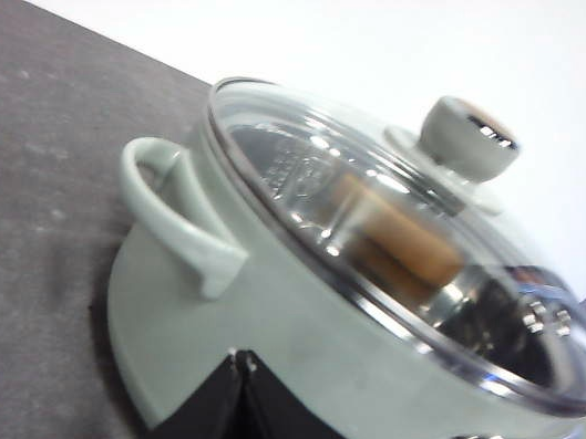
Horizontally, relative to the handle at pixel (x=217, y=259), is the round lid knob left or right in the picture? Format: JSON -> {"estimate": "right"}
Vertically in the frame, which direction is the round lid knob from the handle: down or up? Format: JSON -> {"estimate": "up"}
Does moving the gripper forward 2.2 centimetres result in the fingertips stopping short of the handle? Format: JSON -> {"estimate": true}
